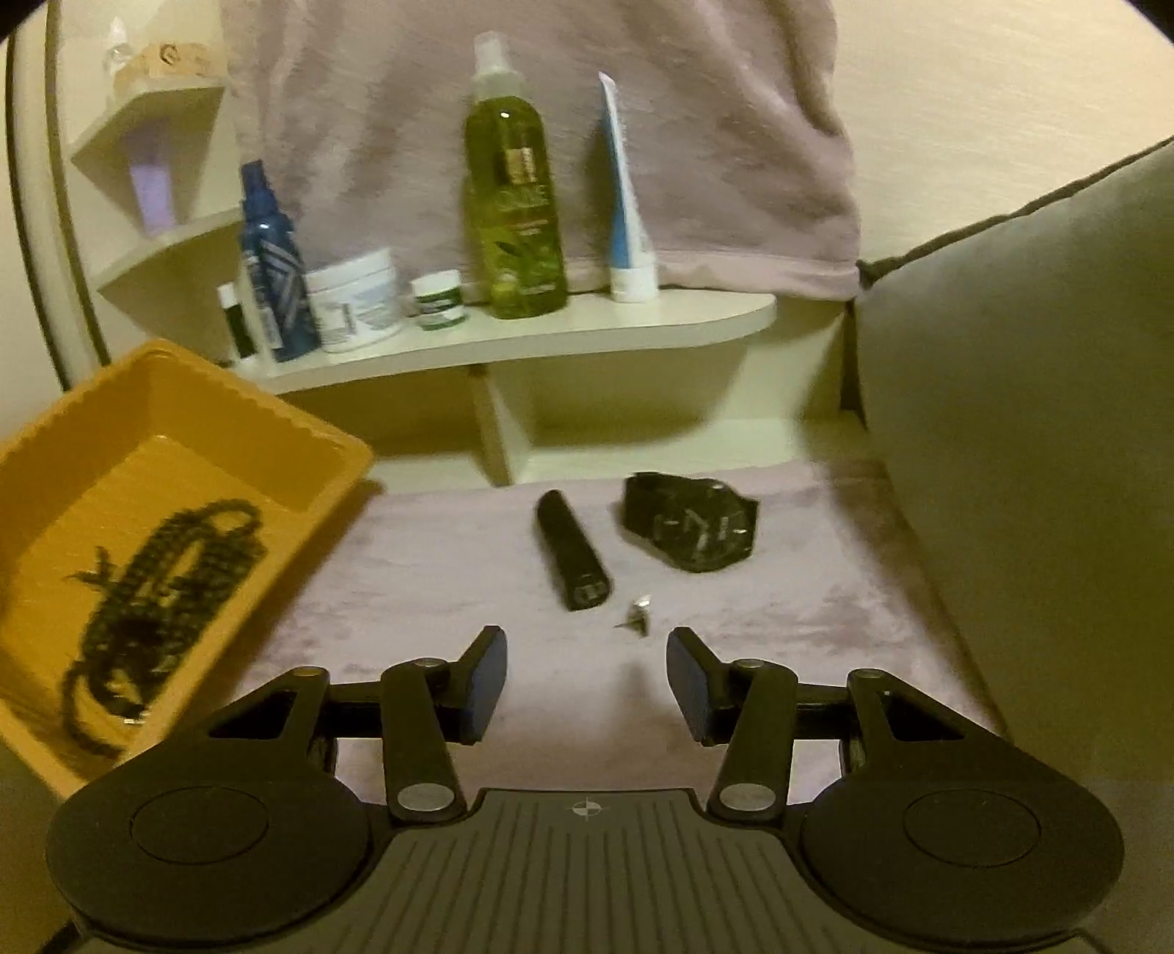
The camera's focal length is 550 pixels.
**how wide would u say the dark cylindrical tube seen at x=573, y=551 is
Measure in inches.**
0.8 inches

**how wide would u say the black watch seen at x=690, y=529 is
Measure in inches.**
1.7 inches

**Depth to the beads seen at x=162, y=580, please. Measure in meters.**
0.252 meters

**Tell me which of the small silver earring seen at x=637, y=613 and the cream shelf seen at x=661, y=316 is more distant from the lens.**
The cream shelf

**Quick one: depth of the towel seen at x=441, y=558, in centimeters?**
28.4 centimeters

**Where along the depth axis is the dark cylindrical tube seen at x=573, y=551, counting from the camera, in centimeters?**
25.3 centimeters

